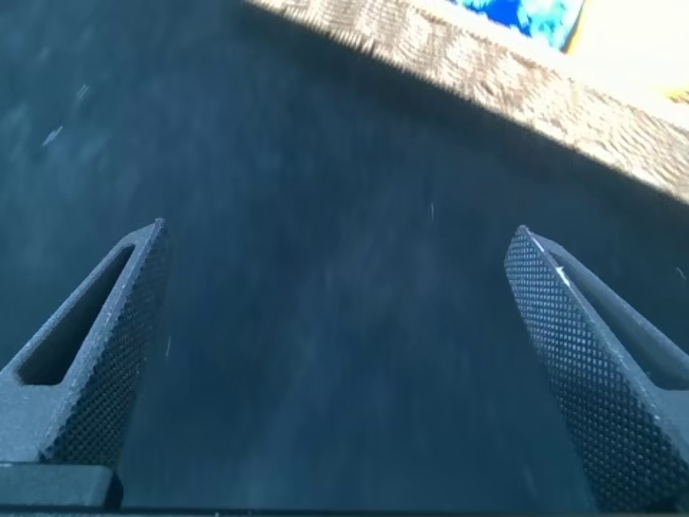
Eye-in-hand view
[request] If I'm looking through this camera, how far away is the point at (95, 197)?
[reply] About 28.5 centimeters.
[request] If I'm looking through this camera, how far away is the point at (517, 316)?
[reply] About 28.6 centimeters.
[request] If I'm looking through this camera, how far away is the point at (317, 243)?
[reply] About 28.7 centimeters.
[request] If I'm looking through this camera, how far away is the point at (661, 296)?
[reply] About 28.9 centimeters.
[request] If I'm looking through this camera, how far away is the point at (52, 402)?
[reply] About 7.2 centimeters.
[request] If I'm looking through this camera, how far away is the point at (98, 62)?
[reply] About 29.4 centimeters.
